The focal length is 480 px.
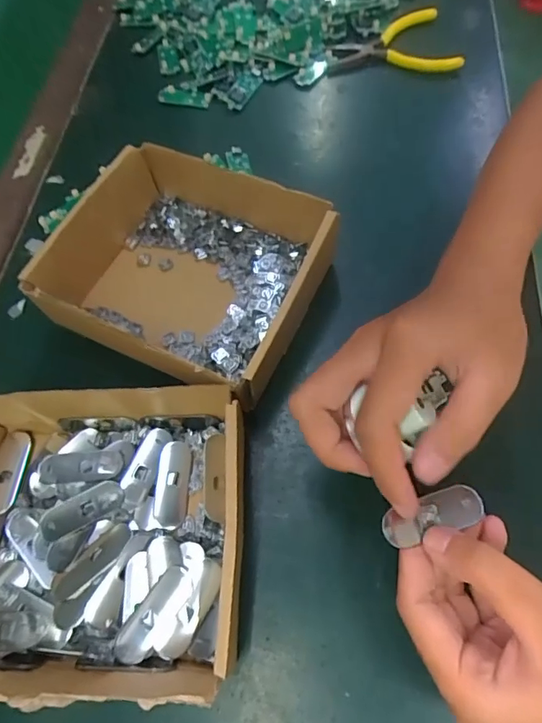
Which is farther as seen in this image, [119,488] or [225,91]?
[225,91]

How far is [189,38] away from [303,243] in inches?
11.10

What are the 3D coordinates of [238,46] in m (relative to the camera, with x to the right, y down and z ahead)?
(-0.032, -0.306, 0.465)

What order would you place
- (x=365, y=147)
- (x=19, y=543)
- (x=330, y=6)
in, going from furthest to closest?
(x=330, y=6) → (x=365, y=147) → (x=19, y=543)

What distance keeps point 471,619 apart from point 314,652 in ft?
0.265

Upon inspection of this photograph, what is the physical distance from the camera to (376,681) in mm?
240

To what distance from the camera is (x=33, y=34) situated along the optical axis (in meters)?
0.935

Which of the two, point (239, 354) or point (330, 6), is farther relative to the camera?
point (330, 6)

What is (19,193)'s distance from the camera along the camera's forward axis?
1.380 feet

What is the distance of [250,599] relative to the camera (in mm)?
260

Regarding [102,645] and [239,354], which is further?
[239,354]

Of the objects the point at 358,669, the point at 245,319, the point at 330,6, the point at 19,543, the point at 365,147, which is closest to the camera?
the point at 358,669

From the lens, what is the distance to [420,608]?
0.203 metres

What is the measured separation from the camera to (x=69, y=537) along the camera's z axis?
0.892 ft

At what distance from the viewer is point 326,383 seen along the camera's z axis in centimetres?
22.0

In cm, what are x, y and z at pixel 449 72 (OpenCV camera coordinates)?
(16.5, -26.6, 44.1)

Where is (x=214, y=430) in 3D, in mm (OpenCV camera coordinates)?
(-34, 42, 293)

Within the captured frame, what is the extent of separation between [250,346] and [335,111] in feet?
0.826

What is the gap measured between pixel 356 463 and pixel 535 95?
0.962 ft

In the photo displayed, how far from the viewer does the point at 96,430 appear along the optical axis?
30.2 centimetres

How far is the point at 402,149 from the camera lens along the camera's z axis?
417 millimetres

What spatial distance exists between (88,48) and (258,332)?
0.384 metres

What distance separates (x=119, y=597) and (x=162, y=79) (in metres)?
0.456
